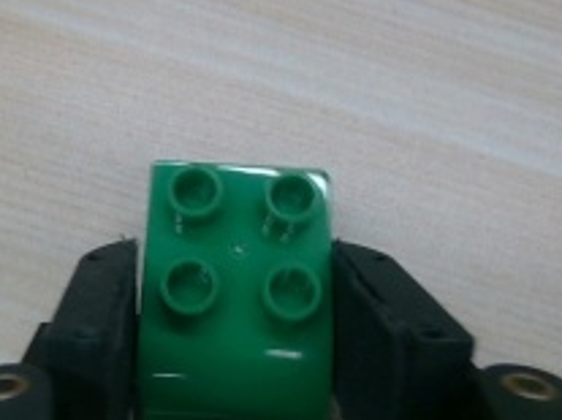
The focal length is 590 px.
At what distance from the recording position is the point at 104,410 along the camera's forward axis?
67 millimetres

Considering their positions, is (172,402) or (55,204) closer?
(172,402)

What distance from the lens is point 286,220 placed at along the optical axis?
8.9 cm

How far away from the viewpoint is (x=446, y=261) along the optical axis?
12.8cm

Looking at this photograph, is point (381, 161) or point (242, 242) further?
point (381, 161)

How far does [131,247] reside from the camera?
93 millimetres

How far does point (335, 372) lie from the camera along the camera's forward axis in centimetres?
9.1

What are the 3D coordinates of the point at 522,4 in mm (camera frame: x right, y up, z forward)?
(57, 49, 157)

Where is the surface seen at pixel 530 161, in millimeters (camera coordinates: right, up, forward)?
(53, 10, 140)

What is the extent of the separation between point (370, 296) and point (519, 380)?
0.065ft

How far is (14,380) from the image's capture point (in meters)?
0.063

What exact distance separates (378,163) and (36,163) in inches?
2.90

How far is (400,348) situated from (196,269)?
0.101 feet

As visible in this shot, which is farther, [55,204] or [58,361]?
[55,204]

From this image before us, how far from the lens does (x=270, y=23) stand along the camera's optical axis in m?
0.143

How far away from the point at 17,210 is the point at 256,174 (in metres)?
0.055

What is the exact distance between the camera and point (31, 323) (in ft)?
0.352
